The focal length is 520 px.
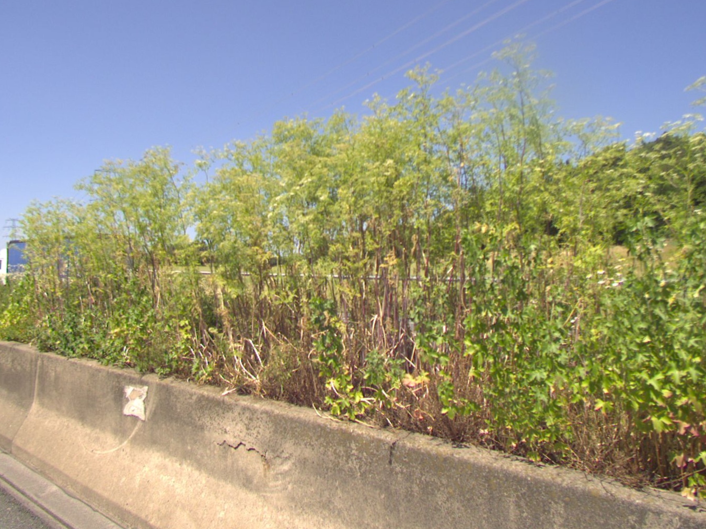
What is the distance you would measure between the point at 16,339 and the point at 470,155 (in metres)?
4.61

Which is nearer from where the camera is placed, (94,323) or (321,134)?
(321,134)

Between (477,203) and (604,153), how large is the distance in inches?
32.9

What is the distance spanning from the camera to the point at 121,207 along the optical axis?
167 inches

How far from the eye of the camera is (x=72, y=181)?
4.11m

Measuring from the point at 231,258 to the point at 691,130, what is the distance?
2.36 metres

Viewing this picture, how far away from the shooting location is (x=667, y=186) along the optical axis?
2339 millimetres

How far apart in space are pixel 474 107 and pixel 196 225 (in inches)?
85.5

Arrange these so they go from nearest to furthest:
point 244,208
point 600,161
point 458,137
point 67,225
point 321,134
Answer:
point 600,161
point 458,137
point 244,208
point 321,134
point 67,225

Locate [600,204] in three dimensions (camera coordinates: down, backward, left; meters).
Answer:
(-0.25, -2.37, -1.07)

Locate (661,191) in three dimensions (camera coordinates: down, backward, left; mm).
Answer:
(-296, -2295, -1275)

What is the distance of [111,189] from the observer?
13.4 ft

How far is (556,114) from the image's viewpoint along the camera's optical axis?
7.88 ft

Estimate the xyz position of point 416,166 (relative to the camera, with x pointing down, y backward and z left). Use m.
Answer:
(-0.47, -2.61, -0.31)

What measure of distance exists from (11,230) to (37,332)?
137cm

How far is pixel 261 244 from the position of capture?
10.2 ft

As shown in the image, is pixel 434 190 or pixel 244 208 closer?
pixel 434 190

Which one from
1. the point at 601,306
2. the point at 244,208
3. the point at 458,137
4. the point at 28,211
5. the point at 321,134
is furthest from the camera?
the point at 28,211

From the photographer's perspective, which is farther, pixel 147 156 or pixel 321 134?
pixel 147 156

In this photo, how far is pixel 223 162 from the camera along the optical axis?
380 centimetres

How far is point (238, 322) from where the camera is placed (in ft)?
14.6

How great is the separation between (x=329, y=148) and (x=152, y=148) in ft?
5.80

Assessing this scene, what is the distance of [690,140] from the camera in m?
2.38
